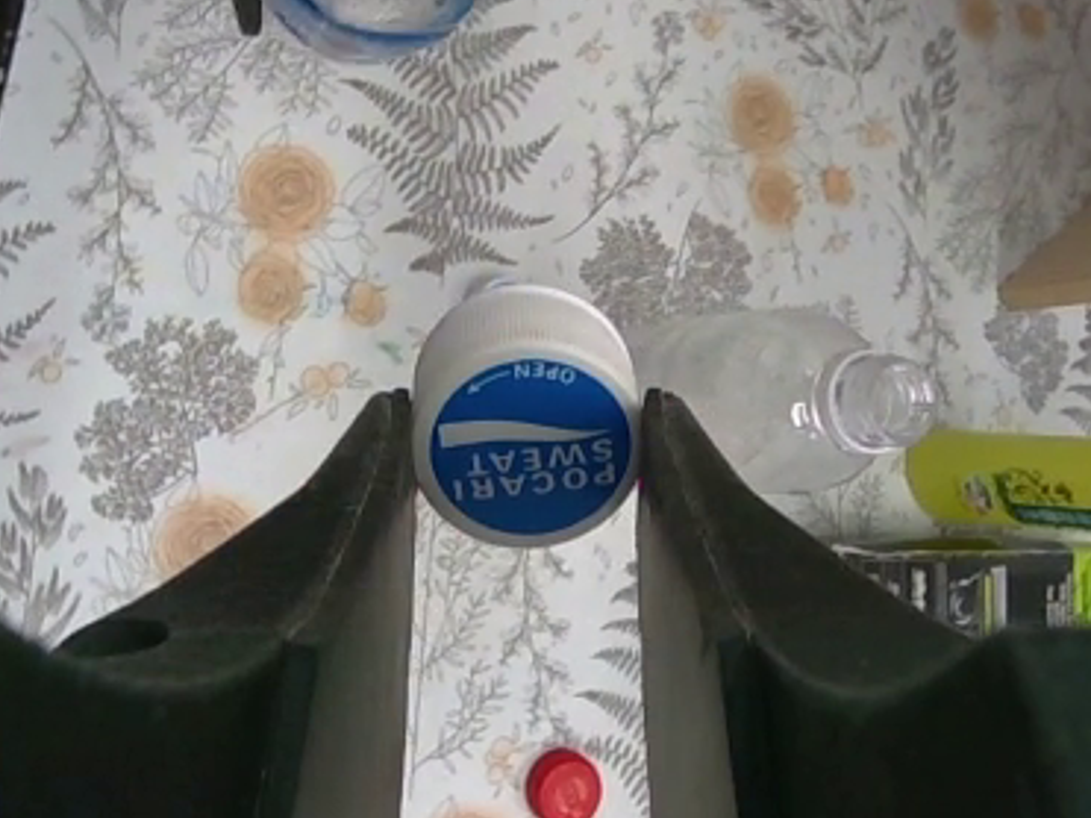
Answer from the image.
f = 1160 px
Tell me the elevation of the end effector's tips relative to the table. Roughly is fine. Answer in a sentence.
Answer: The tool tip's height over the table is 34 cm.
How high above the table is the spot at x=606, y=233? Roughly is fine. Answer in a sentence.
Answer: Relative to the table, the height of the spot at x=606, y=233 is 0 cm.
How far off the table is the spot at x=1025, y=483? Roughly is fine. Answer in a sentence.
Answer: Measured up from the table, the spot at x=1025, y=483 is at 8 cm.
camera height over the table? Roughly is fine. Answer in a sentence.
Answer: The camera is 48 cm above the table.
